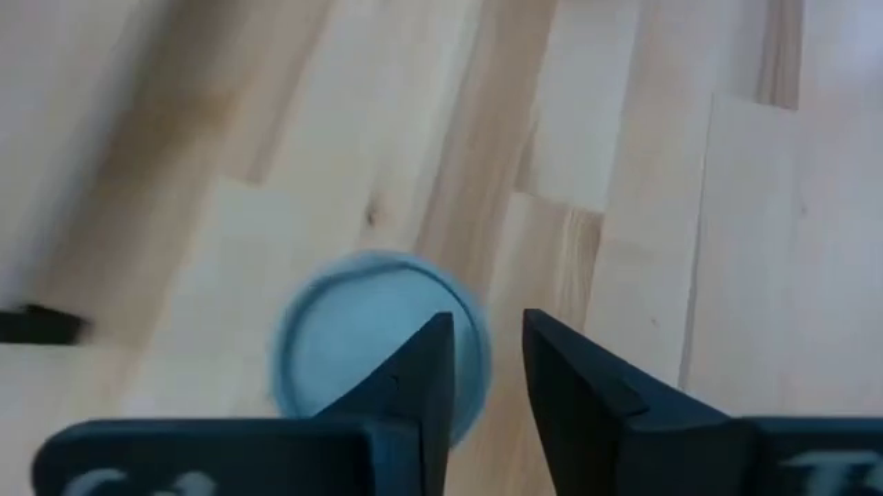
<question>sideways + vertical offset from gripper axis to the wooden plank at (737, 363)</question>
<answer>right: 11.3 cm, then down: 5.3 cm</answer>
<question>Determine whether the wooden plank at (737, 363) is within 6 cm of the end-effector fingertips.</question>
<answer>no</answer>
